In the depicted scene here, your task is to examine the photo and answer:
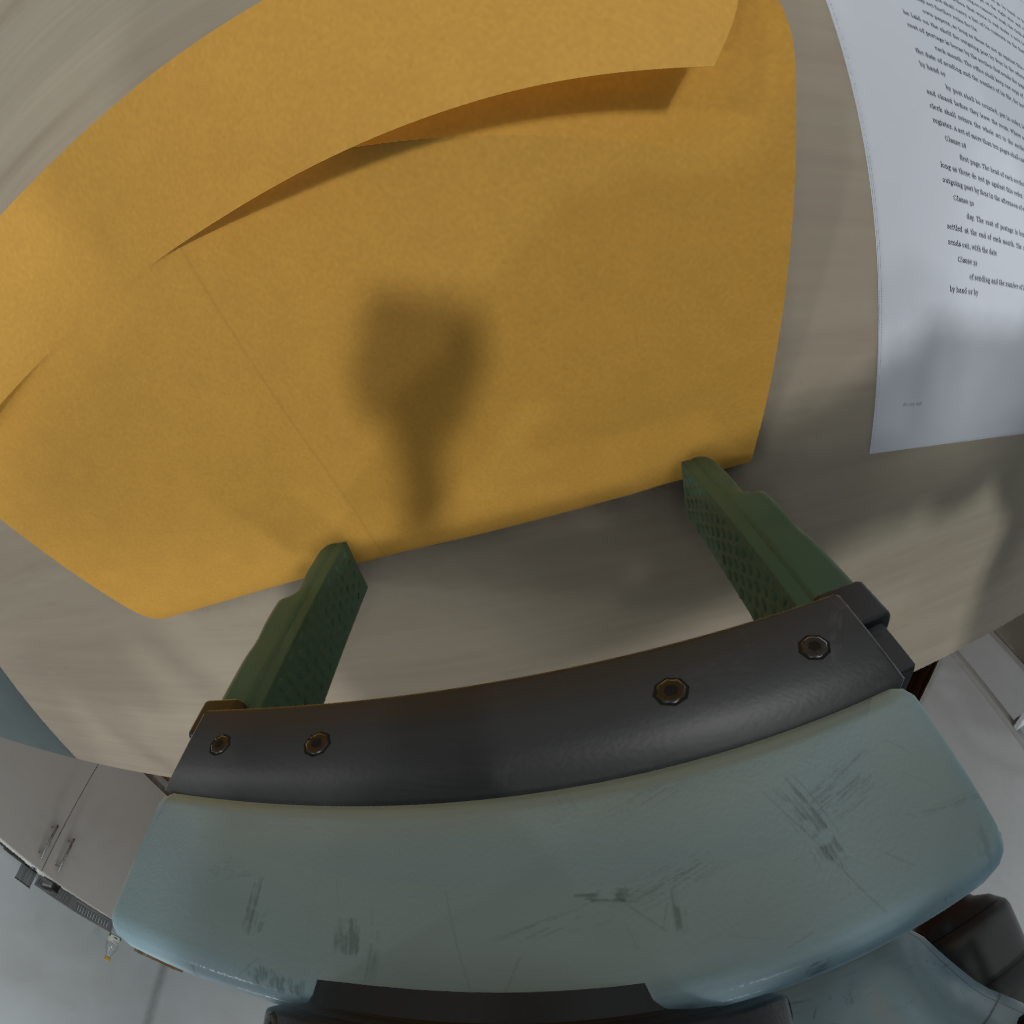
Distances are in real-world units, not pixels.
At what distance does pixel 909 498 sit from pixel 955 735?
1.859 meters

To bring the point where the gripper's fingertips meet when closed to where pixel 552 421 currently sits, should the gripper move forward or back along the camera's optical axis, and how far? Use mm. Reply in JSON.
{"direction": "back", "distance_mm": 34}

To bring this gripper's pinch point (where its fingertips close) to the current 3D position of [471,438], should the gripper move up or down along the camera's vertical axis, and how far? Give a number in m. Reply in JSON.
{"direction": "up", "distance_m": 0.024}

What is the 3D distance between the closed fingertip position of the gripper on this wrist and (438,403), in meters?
0.054

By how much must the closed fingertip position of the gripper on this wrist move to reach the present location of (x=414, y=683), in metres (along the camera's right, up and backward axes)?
(-0.043, -0.069, -0.043)

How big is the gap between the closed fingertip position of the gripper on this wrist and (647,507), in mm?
46

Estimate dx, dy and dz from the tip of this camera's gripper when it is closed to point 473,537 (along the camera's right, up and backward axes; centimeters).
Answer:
(-1.4, -0.3, -1.0)

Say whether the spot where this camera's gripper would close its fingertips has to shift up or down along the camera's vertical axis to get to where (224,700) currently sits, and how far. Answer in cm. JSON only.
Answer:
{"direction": "down", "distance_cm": 3.6}

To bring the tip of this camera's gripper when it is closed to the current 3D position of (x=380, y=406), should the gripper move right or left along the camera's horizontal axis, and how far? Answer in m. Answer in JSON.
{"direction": "left", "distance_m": 0.034}

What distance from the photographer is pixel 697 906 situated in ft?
0.101

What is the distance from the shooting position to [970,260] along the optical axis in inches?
4.26

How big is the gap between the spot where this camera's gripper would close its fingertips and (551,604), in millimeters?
40

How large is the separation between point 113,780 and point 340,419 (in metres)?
2.362

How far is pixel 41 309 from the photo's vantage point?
6.9 cm

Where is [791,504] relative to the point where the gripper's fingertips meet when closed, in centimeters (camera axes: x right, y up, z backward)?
(10.3, 0.8, -0.5)

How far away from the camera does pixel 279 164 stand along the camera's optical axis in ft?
0.206

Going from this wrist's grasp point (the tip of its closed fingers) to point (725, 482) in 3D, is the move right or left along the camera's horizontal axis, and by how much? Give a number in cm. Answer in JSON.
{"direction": "right", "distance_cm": 5.8}

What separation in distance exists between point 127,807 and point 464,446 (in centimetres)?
243.4

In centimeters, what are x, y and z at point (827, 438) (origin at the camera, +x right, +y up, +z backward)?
(11.4, 2.6, -14.6)

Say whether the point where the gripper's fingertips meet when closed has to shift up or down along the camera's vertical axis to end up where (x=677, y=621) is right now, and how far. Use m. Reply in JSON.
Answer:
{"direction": "down", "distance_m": 0.039}
